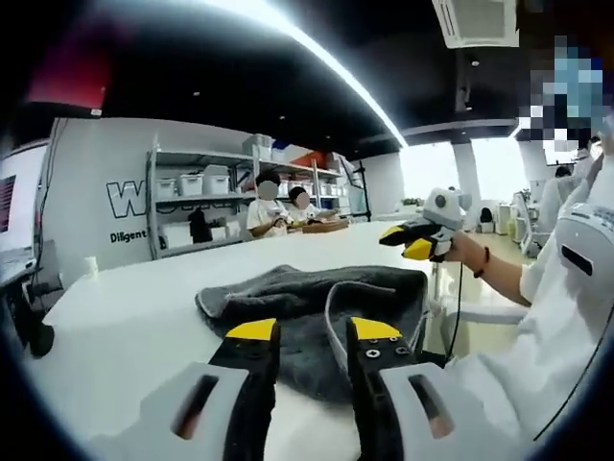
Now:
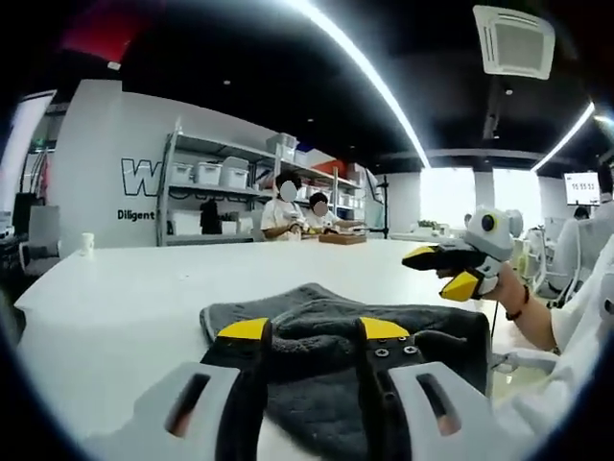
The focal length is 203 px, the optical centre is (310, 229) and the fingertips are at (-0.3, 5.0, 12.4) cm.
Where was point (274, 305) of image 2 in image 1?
[253, 285]
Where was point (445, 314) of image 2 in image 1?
[373, 271]
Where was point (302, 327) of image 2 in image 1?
[267, 291]
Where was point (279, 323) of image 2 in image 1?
[252, 291]
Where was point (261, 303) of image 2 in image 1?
[243, 284]
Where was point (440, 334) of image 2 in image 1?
[364, 286]
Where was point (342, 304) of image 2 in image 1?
[295, 273]
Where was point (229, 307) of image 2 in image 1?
[218, 290]
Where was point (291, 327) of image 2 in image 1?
[260, 292]
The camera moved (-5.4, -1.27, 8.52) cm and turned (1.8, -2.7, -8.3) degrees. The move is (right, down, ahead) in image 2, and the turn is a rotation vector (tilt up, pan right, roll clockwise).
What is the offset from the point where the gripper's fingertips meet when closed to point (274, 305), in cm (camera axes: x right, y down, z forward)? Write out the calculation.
Same point in image 1: (253, 285)
Lens distortion: too large to triangulate
Depth ≈ 26.3 cm
Right of the camera ≈ -4.9 cm
Down from the camera ≈ 10.5 cm
From the fingertips = (right, down, depth) − fingertips = (-4.9, 10.5, 26.3) − (-0.3, 5.0, 12.4) = (-4.6, 5.5, 13.9) cm
Between the fingers? no
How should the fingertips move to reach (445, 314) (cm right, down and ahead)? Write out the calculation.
Same point in image 1: (373, 271)
Lens distortion: too large to triangulate
Depth ≈ 16.7 cm
Right of the camera ≈ 14.4 cm
Down from the camera ≈ 9.0 cm
From the fingertips = (right, down, depth) − fingertips = (14.4, 9.0, 16.7) − (-0.3, 5.0, 12.4) = (14.7, 4.0, 4.3) cm
Between the fingers? no
